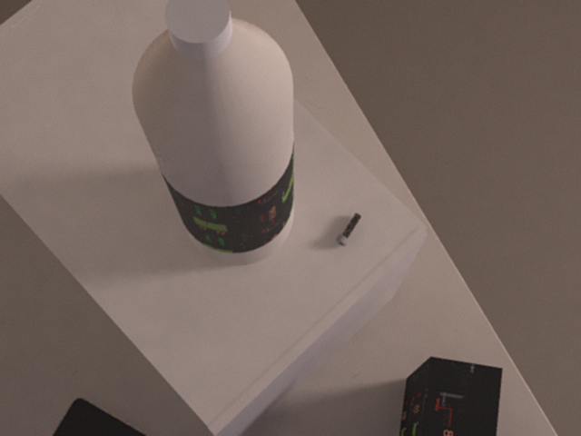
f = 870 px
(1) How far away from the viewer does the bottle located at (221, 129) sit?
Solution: 448 mm
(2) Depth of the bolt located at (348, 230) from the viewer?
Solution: 687 mm
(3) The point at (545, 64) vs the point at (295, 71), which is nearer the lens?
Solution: The point at (295, 71)
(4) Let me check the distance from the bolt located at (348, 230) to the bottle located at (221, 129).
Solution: 258 mm
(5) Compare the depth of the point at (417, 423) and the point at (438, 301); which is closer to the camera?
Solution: The point at (417, 423)
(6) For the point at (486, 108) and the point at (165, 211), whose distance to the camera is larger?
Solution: The point at (486, 108)
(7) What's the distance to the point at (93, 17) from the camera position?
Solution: 749 mm
